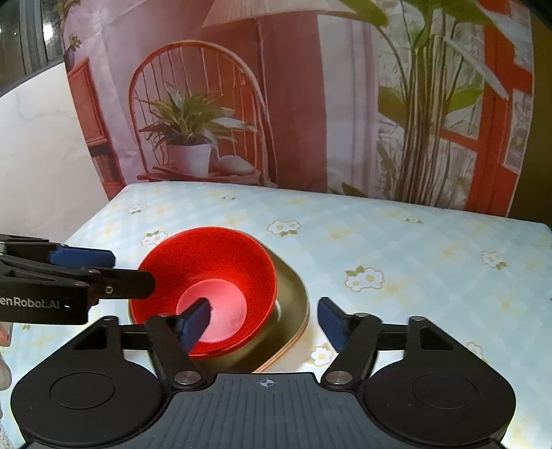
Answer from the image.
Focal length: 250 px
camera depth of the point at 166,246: 7.5 in
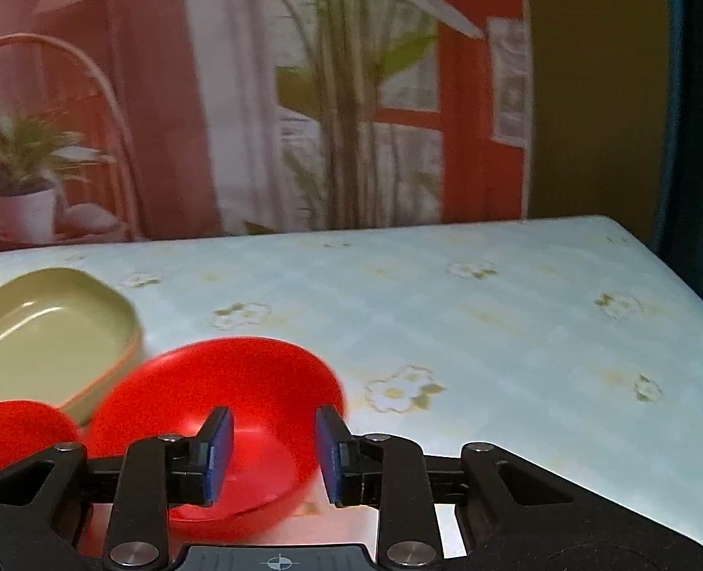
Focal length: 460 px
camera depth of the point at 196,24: 18.6 in
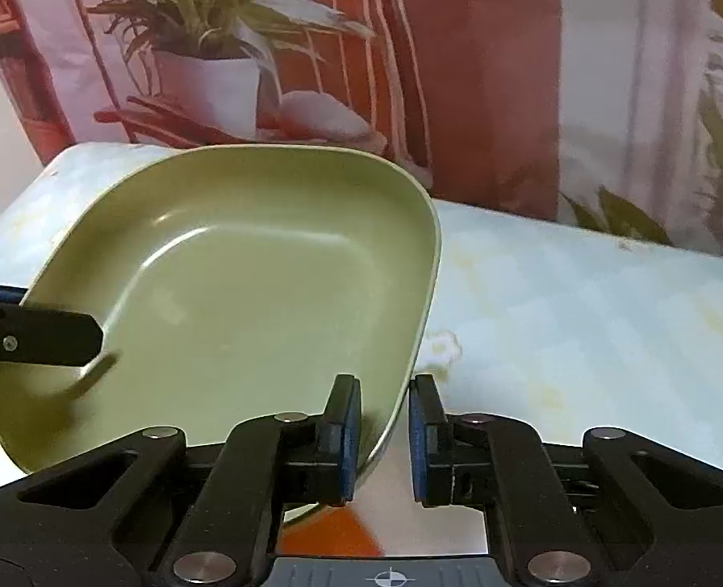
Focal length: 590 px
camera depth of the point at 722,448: 9.4 in
